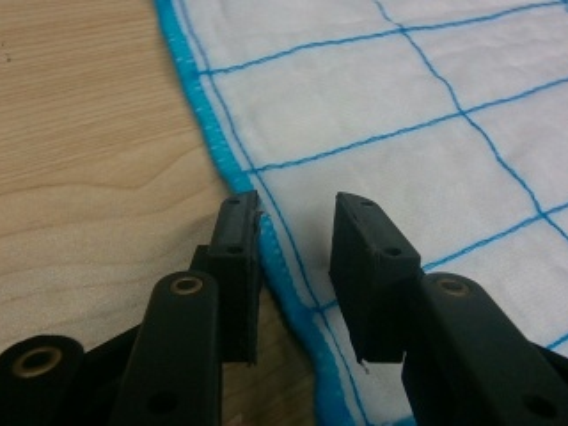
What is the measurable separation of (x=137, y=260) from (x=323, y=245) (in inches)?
2.08

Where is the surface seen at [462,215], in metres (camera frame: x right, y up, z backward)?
(0.058, -0.001, -0.130)

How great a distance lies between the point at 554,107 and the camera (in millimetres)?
163

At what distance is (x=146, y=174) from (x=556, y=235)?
5.30 inches

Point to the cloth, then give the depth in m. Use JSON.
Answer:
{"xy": [437, 107], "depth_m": 0.153}

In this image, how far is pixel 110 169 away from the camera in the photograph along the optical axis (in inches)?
4.65

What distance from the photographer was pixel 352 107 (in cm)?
14.6

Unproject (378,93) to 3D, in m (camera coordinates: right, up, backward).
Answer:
(0.037, 0.047, -0.152)

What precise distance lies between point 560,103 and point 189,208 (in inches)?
6.14

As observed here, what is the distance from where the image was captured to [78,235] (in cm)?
10.6

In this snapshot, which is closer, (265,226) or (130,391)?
(130,391)

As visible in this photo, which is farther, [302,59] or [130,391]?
[302,59]

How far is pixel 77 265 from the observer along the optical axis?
0.102m

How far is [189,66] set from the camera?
0.144 meters

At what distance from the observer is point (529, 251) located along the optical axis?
127 mm

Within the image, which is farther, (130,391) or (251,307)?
(251,307)

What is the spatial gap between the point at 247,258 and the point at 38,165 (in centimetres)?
8.5

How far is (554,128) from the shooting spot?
0.156m
